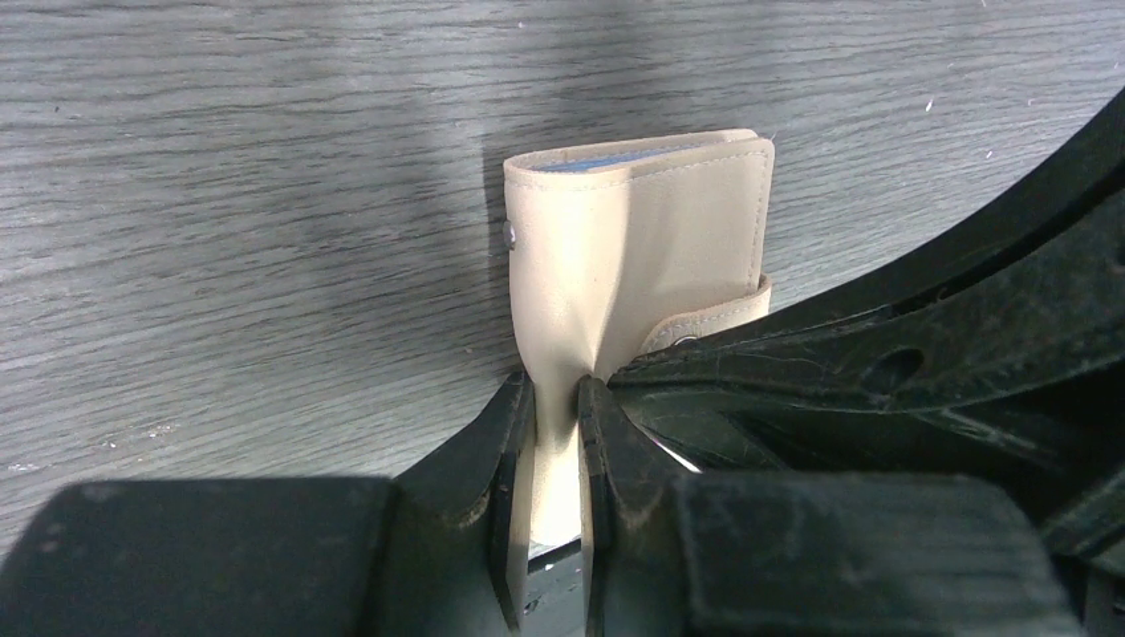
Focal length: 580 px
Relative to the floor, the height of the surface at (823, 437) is 0.071m.
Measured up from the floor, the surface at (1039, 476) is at 0.103m.
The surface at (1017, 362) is 0.100m above the floor.
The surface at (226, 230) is 0.000m above the floor.
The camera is 0.124m above the floor.
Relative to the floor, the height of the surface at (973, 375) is 0.096m.
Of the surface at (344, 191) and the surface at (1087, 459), the surface at (344, 191) is lower.
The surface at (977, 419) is 0.095m above the floor.
